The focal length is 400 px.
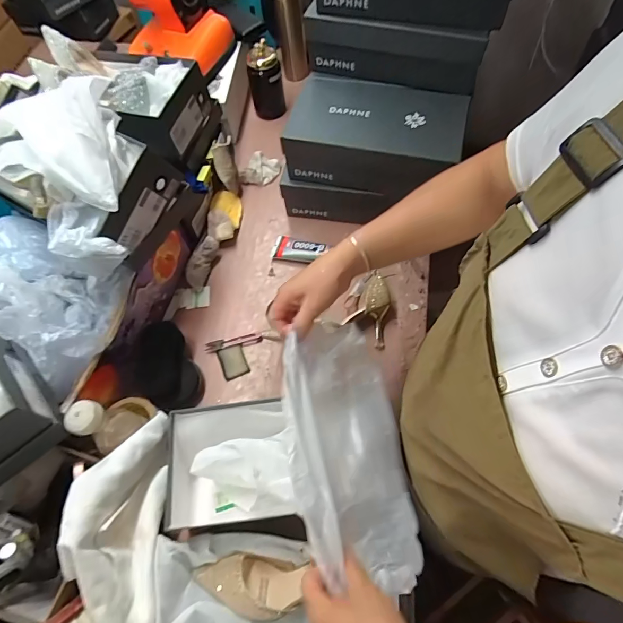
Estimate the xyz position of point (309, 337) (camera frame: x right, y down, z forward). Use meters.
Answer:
(-0.002, 0.033, 0.506)

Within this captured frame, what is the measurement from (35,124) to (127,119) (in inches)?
6.26

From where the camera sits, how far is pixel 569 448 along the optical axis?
233 mm

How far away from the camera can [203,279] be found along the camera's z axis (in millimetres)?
780

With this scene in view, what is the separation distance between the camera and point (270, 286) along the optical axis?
768 millimetres

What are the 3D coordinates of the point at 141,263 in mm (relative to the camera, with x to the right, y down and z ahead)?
(-272, -77, 638)

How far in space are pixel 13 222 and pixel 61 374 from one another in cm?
28.7

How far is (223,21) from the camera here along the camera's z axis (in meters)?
0.89

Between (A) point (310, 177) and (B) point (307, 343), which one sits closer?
(B) point (307, 343)

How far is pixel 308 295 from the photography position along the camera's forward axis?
47.2cm

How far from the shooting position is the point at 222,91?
916 millimetres

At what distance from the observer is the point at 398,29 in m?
0.64

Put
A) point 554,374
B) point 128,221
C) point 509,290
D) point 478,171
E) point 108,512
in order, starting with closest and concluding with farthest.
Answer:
point 554,374 → point 509,290 → point 478,171 → point 108,512 → point 128,221

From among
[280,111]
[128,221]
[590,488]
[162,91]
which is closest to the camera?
[590,488]

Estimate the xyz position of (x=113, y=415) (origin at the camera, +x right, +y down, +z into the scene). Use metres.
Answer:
(-0.285, 0.149, 0.575)

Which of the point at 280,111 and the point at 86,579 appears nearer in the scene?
the point at 86,579

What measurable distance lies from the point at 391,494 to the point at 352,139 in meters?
0.54

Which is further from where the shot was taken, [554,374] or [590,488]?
[554,374]

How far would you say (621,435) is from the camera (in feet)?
0.69

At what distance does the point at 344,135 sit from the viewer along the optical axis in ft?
2.17

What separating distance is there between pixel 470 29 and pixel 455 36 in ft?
0.07

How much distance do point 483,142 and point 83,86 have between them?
88.1 centimetres

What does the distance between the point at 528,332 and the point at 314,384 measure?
0.28 metres
